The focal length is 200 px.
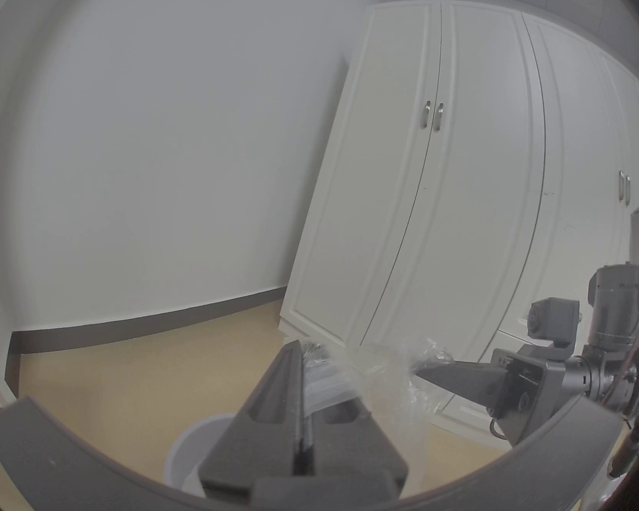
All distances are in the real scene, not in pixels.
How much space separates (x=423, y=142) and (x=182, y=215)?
859mm

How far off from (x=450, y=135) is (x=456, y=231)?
32.1cm

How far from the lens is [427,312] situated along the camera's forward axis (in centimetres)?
61.4

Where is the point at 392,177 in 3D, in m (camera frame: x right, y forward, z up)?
(0.259, 0.649, 0.265)

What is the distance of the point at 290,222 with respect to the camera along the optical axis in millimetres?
1077

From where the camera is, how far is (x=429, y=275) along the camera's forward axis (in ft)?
2.000

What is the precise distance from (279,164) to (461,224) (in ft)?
2.515

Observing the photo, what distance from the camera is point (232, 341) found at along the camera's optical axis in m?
0.768

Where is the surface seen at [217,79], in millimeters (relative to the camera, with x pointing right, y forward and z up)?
(-325, 459, 580)

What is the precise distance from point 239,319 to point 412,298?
78.4cm

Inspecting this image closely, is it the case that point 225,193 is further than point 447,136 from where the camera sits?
Yes

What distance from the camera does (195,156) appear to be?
0.532 metres

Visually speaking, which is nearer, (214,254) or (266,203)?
(214,254)

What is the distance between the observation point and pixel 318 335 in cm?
80.0

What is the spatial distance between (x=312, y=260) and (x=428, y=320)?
0.494 metres

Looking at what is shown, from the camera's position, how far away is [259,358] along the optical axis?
739 mm

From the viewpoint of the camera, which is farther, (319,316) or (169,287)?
(319,316)

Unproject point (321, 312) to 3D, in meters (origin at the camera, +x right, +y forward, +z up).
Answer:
(0.011, 0.823, -0.239)

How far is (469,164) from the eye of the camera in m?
0.516

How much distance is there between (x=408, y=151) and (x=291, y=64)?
638 mm

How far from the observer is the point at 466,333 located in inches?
21.56

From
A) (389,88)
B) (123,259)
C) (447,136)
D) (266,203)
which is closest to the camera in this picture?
(123,259)

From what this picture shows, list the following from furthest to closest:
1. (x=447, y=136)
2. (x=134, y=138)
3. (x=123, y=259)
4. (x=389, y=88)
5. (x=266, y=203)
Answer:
(x=266, y=203) > (x=389, y=88) > (x=447, y=136) > (x=123, y=259) > (x=134, y=138)
